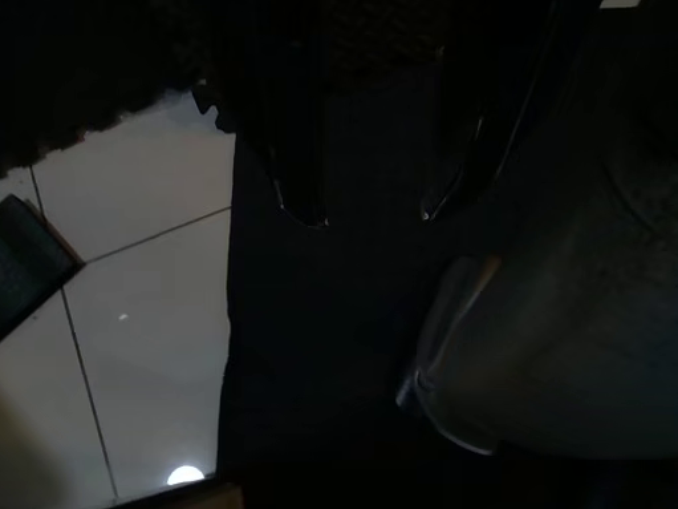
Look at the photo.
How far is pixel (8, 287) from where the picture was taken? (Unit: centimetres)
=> Around 62.4 cm.
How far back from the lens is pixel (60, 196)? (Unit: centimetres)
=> Around 67.0 cm.
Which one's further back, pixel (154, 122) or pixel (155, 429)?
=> Pixel (154, 122).
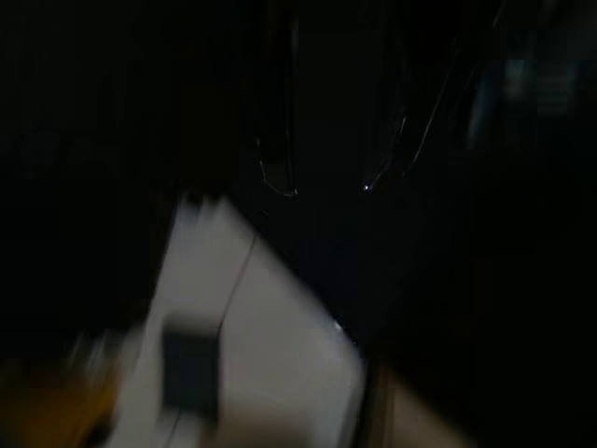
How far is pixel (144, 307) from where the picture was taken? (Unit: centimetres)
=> Around 79.1 cm.
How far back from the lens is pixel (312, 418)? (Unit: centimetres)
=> Around 82.3 cm.
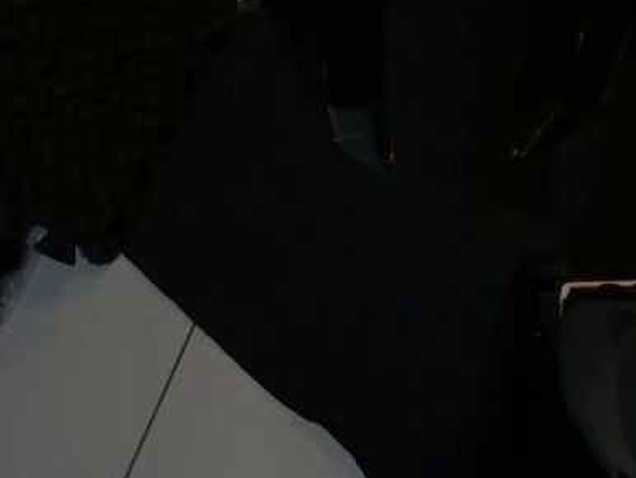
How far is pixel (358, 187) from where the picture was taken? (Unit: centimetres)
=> Around 59.8 cm.
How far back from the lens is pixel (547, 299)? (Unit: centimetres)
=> Around 52.8 cm.
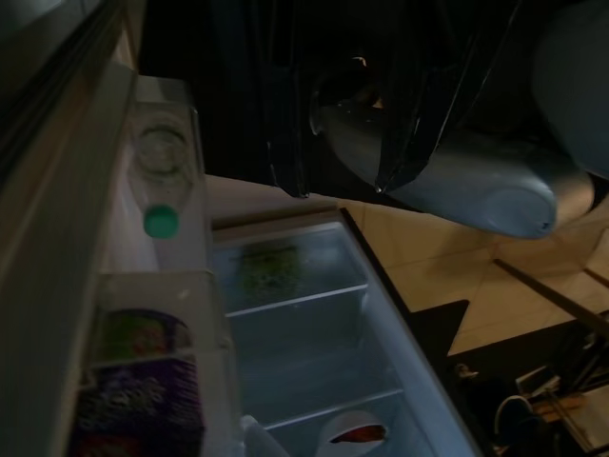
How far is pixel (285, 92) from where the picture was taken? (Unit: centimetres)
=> Around 7.0 cm.
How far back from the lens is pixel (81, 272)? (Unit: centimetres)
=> Around 18.8 cm.
